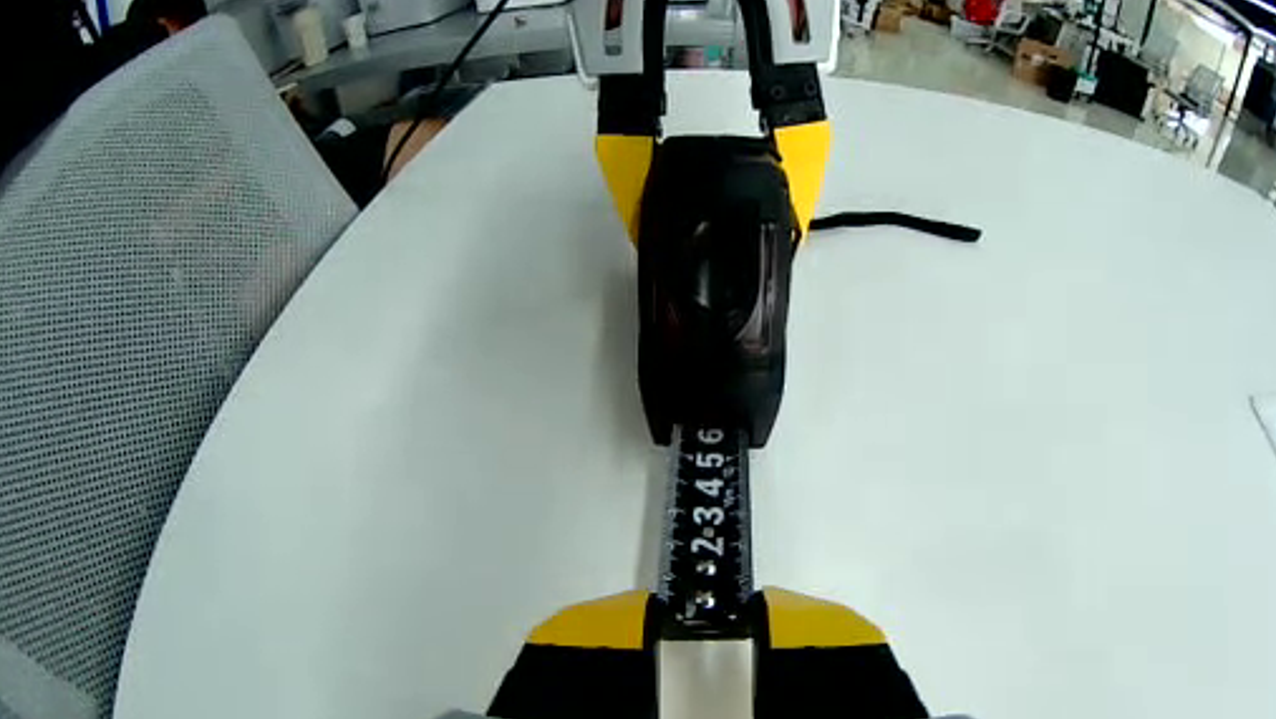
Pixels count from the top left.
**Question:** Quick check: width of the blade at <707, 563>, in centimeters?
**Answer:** around 2.1 centimeters

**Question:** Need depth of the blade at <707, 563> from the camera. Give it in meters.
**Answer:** around 0.123 meters

